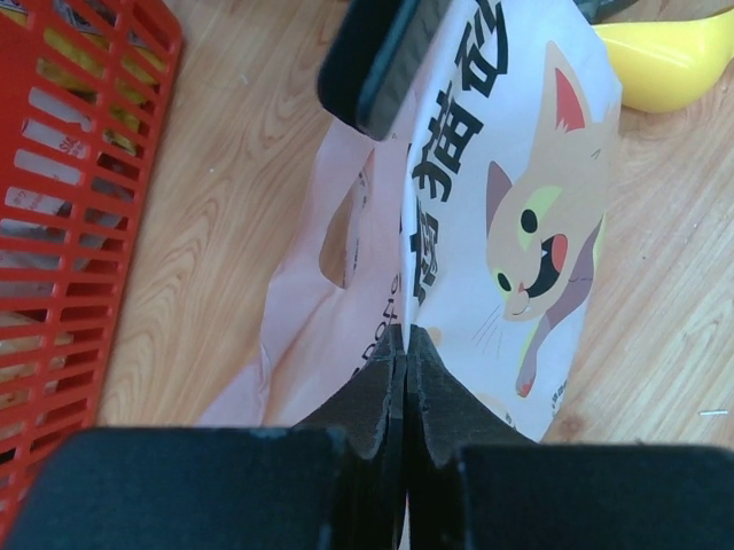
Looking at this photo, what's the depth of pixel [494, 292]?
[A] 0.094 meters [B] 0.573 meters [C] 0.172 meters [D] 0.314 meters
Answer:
[C]
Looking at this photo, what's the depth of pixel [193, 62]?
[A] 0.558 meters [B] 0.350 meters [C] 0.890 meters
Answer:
[B]
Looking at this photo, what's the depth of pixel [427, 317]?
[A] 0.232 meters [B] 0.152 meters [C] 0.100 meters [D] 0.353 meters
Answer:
[B]
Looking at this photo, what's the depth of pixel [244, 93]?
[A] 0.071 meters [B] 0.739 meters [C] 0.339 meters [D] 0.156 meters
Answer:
[C]
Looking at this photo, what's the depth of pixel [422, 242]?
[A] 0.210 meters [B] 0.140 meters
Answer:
[B]
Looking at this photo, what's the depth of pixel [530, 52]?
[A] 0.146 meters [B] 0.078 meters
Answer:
[A]
